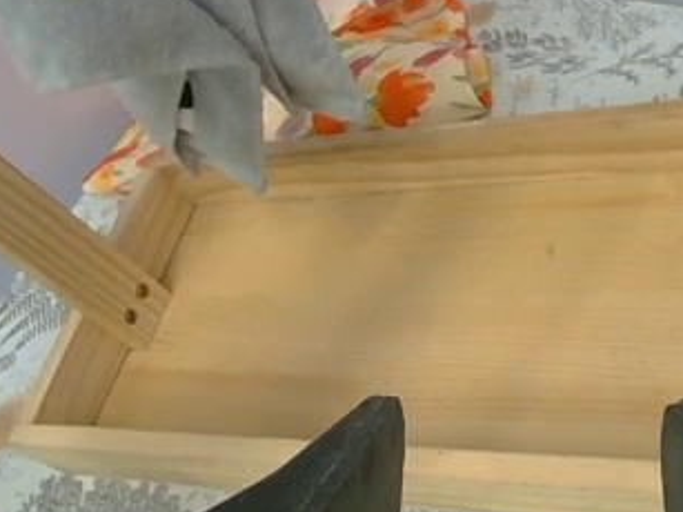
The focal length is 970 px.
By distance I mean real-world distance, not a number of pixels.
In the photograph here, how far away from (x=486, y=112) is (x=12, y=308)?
42.2cm

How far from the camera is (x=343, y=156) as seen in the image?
66.7 centimetres

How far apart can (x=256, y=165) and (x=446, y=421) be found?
18.5 centimetres

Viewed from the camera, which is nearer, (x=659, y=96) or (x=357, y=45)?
(x=659, y=96)

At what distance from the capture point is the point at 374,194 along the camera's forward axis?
679mm

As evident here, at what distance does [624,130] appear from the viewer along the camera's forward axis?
54.4 cm

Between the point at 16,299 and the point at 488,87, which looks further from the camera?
the point at 16,299

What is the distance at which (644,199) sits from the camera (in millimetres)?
555

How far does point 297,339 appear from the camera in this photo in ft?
2.10

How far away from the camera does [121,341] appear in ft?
2.35

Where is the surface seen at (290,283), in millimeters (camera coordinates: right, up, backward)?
(-31, -19, -673)

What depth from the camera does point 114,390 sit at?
705 mm

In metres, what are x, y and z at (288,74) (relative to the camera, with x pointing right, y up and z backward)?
(-0.026, 0.097, -0.538)

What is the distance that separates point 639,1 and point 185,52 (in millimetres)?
344

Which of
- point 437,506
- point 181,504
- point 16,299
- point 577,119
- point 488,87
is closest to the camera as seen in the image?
point 437,506

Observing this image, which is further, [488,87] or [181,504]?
[488,87]

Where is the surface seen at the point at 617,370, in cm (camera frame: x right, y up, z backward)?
(14.8, -6.2, -50.1)

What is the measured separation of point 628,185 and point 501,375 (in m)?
0.14

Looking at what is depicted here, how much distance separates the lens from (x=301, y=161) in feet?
2.27

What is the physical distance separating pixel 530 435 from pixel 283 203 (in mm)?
293

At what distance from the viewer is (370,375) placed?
1.941 feet

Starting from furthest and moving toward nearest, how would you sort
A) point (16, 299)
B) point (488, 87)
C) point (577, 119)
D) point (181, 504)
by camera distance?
point (16, 299) → point (488, 87) → point (181, 504) → point (577, 119)

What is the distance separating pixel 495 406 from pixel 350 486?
43.5 cm
